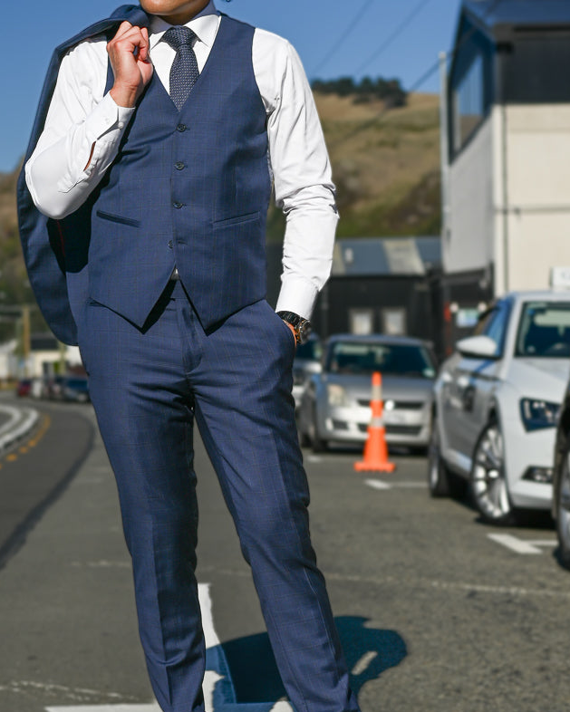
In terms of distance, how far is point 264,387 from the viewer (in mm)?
3327

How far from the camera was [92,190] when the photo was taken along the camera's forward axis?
11.0 feet

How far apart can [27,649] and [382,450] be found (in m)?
9.64

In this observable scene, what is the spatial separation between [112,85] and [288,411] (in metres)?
0.85

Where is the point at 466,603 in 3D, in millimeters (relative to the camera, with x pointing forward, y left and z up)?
(6478, -790, -1082)

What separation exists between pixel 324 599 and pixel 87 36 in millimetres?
1427

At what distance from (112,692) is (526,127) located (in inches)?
1138

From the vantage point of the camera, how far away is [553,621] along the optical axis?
6.03 metres

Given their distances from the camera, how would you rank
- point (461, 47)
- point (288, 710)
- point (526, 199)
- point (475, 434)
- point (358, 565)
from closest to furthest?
1. point (288, 710)
2. point (358, 565)
3. point (475, 434)
4. point (526, 199)
5. point (461, 47)

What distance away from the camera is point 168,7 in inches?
131

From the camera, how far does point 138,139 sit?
10.8ft

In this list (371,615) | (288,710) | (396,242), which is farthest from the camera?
(396,242)

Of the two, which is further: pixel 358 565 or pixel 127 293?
pixel 358 565

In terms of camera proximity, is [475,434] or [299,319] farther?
[475,434]

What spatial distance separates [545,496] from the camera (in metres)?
8.81

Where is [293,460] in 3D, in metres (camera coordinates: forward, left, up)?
(3.42, -0.02, -0.24)

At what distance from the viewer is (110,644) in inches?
224

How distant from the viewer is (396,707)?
455 centimetres

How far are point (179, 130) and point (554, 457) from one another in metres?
4.99

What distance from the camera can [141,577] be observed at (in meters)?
3.46

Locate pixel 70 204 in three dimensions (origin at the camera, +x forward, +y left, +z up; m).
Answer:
(3.29, 0.48, 0.34)

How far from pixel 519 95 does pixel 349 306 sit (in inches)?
535

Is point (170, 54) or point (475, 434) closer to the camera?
point (170, 54)
